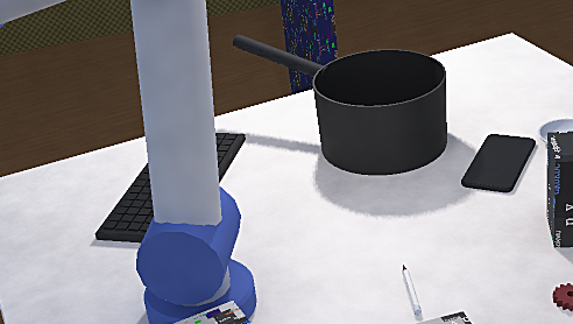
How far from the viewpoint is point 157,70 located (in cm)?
108.5

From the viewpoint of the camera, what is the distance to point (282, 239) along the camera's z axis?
4.609 feet

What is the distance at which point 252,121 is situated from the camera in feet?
5.647

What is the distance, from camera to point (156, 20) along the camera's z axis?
1.056 m

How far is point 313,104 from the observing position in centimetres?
175.3

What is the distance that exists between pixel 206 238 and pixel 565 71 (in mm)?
843

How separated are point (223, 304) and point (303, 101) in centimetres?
64.6

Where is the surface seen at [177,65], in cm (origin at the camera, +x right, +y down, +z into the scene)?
(-11.5, -10.1, 108.1)

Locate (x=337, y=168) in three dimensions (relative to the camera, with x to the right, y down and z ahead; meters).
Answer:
(0.076, 0.010, 1.556)

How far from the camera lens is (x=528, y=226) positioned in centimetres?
136.9

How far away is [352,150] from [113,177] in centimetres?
37.9

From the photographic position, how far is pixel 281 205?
1.481 meters

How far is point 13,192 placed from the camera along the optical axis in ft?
5.246

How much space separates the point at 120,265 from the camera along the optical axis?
139.3 cm

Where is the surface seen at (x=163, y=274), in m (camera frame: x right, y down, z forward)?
(-0.143, 0.131, 1.199)
